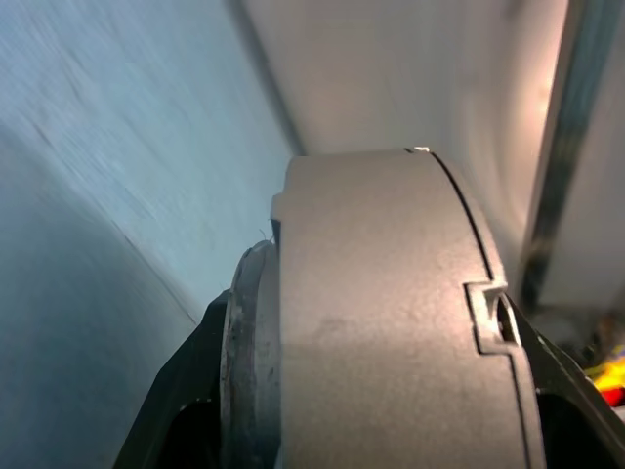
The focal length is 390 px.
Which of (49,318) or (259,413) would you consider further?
(49,318)

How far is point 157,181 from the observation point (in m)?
0.18

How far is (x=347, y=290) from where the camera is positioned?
62 millimetres

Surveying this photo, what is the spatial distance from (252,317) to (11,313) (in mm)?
72

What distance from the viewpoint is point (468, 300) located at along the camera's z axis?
0.06 meters

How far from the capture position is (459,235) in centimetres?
6.6

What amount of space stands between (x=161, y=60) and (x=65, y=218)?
0.480 ft

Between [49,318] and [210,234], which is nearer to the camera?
[49,318]

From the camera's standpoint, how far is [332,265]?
6.4 cm

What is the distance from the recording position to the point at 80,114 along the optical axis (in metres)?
0.15

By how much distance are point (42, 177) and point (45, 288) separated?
0.121ft

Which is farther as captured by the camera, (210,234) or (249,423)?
(210,234)

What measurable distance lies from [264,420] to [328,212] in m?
0.04

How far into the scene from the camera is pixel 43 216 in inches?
4.56

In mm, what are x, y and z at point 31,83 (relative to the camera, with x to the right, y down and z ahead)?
(-96, -53, 128)

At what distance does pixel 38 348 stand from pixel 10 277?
0.02m

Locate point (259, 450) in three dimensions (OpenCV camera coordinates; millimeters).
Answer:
(-9, 35, 64)

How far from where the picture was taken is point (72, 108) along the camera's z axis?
143 mm

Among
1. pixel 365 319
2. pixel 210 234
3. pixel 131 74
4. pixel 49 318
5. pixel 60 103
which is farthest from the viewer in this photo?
pixel 210 234

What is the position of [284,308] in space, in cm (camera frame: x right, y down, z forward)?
(-0.5, 1.1, 6.1)

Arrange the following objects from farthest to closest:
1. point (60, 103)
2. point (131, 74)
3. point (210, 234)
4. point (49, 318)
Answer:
point (210, 234)
point (131, 74)
point (60, 103)
point (49, 318)

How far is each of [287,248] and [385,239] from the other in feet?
0.06

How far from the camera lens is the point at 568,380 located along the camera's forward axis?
65mm
